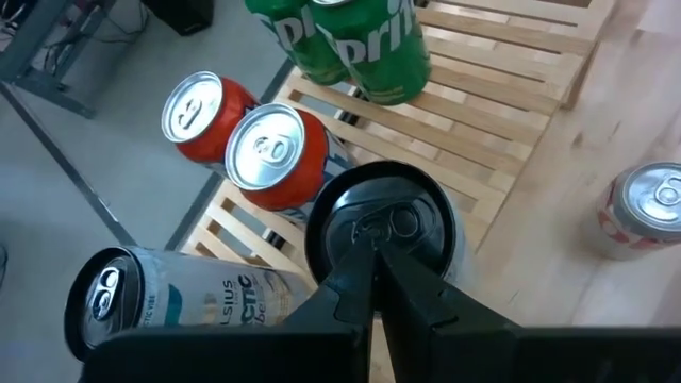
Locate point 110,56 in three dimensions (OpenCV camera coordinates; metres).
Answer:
(-1.734, -1.023, 2.533)

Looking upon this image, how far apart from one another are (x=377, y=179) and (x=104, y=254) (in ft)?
0.48

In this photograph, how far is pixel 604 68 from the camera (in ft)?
1.33

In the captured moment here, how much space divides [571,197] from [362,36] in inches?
12.12

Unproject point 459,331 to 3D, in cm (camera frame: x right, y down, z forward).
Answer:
(1.8, 2.2, 5.4)

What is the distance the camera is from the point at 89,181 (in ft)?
7.22

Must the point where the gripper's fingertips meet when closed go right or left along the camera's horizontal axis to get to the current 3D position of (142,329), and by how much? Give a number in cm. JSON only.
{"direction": "left", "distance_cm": 3.1}

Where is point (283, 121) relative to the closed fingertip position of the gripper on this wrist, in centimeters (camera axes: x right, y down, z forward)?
(-4.4, -6.1, 8.7)

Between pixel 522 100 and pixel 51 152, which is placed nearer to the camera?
pixel 522 100

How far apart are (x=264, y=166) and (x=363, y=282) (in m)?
0.13

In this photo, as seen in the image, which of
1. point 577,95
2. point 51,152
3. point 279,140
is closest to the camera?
point 279,140

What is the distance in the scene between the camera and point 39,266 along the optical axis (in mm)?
2160

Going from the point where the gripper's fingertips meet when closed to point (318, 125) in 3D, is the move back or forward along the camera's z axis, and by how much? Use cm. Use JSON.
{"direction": "forward", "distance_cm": 9.0}

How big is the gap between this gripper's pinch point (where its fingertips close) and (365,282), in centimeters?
3.6

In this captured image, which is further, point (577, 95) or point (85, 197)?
point (85, 197)

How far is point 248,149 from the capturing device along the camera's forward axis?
19.9 centimetres

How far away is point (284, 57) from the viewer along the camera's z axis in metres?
1.80

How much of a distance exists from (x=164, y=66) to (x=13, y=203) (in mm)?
1567

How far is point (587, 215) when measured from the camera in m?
0.37

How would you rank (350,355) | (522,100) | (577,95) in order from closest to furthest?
(350,355)
(522,100)
(577,95)

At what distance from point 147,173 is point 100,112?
823 mm

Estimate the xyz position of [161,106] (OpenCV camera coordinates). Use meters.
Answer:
(-1.126, -0.541, 2.114)

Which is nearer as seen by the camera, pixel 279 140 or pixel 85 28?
pixel 279 140

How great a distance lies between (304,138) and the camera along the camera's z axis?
7.29 inches

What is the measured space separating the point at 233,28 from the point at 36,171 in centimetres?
185.0

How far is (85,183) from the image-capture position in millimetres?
2215

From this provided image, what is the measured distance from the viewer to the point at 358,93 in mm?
338
